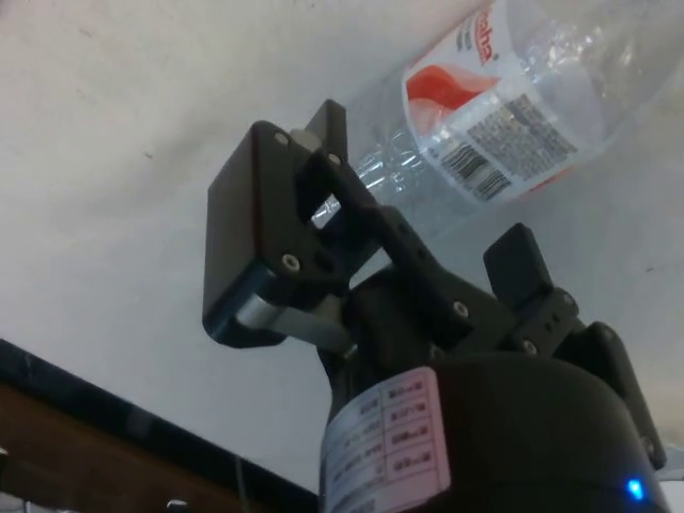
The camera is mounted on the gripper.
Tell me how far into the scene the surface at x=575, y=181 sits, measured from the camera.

About 32.5 cm.

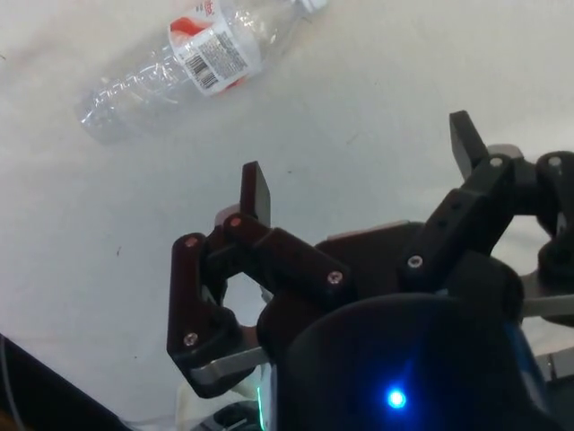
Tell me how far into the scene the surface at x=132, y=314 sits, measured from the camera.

About 71.7 cm.

